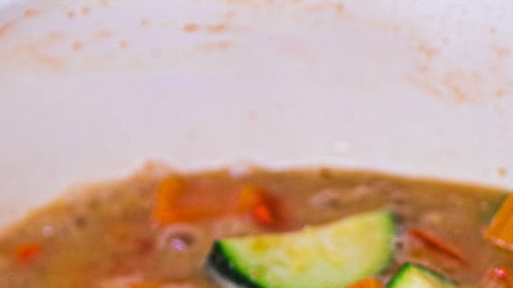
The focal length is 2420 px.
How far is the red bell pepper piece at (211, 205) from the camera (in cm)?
71.5
